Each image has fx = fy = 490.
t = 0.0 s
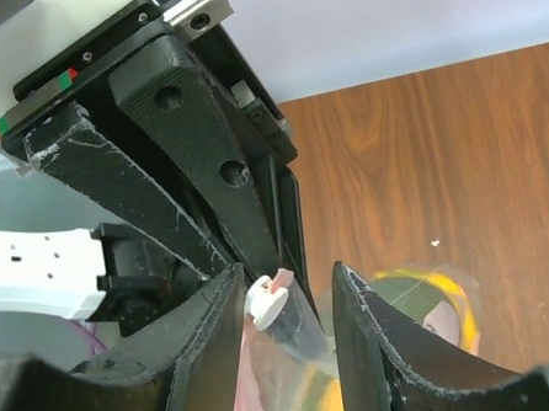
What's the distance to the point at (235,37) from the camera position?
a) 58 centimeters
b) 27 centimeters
a) 58 centimeters

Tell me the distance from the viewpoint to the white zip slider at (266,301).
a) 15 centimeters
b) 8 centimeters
a) 15 centimeters

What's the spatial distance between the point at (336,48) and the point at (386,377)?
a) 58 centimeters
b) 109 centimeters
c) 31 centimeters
a) 58 centimeters

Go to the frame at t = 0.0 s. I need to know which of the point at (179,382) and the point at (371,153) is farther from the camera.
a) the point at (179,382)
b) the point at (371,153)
b) the point at (371,153)

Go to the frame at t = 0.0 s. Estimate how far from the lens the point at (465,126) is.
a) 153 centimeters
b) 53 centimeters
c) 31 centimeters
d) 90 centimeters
b) 53 centimeters

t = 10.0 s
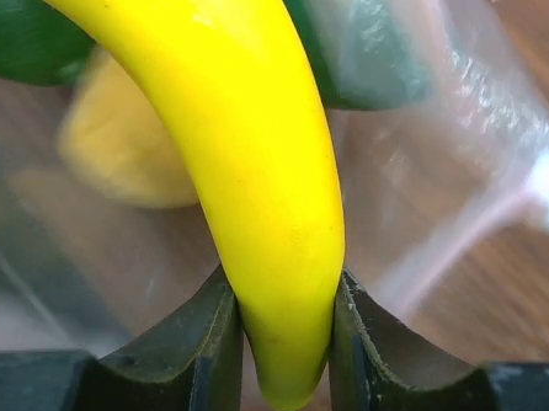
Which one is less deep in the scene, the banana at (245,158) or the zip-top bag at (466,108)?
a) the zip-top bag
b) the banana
b) the banana

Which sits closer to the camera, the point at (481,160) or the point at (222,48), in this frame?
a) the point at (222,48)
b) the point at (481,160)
a) the point at (222,48)

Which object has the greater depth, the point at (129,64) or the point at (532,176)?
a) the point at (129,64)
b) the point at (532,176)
b) the point at (532,176)

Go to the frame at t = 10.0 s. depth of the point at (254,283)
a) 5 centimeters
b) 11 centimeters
b) 11 centimeters

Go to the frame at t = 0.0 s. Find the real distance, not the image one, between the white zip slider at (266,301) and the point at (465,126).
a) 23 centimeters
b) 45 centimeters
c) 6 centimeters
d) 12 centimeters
b) 45 centimeters

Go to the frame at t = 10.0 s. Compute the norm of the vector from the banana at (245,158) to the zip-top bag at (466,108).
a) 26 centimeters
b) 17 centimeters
b) 17 centimeters

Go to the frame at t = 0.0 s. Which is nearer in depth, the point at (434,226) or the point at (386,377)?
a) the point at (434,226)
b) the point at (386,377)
b) the point at (386,377)

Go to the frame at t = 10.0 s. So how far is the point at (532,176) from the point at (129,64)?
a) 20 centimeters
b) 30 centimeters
a) 20 centimeters

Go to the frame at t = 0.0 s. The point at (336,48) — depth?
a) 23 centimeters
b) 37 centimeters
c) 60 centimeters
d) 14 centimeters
c) 60 centimeters

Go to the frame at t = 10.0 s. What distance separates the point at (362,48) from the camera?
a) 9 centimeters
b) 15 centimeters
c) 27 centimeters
b) 15 centimeters

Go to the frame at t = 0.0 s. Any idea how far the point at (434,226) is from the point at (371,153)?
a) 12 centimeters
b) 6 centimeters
a) 12 centimeters

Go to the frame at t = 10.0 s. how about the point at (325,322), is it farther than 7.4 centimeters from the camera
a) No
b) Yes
b) Yes

